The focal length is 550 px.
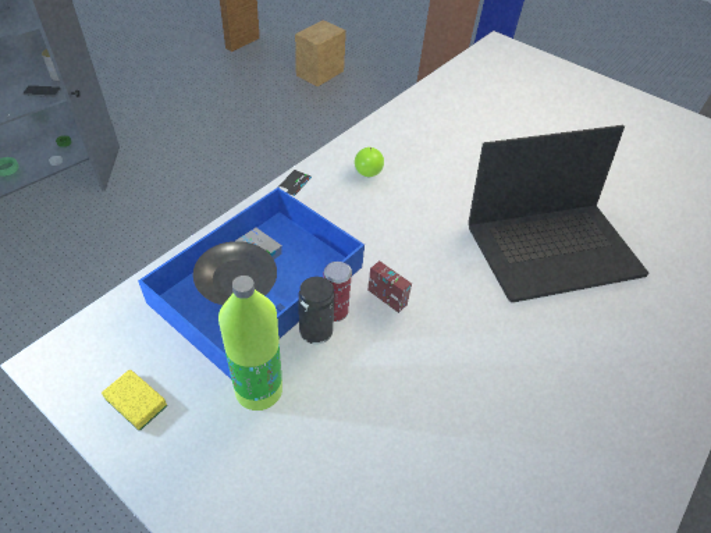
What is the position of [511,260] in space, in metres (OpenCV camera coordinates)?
(0.349, -0.012, 1.245)

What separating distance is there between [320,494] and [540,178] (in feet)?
2.77

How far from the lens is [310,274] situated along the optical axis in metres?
1.20

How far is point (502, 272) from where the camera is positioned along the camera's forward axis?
122.3 cm

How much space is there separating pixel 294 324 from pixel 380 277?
198 mm

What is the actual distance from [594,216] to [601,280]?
0.21 m

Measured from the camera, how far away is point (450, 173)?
1.45 metres

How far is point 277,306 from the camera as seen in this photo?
1119 mm

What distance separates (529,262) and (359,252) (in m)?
0.39

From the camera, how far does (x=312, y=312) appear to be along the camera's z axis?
1.00 meters

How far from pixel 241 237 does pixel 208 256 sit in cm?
11.2

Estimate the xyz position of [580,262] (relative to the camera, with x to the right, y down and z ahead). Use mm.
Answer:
(509, -9, 1257)

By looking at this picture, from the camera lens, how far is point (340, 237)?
1202 millimetres

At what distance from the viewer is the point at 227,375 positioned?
3.349 ft

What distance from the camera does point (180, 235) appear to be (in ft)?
7.65

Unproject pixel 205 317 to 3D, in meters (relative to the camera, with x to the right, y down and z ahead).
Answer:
(-0.303, 0.104, 1.104)

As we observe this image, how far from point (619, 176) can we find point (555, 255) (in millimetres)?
397

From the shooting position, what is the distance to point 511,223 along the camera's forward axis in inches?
52.18
